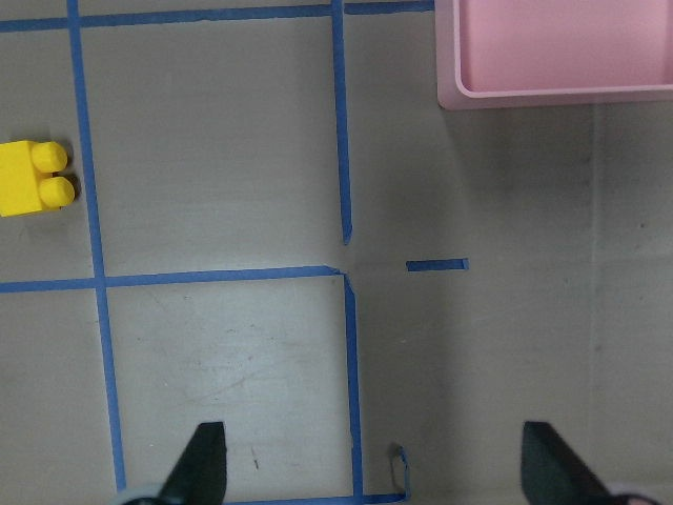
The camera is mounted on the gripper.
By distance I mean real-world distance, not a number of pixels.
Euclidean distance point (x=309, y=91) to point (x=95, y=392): 14.3 inches.
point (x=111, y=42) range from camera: 17.5 inches.
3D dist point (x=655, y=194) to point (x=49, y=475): 26.2 inches.
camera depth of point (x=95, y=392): 19.1 inches.
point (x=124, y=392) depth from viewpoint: 19.1 inches.
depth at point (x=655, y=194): 18.4 inches.
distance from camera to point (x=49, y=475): 19.5 inches.
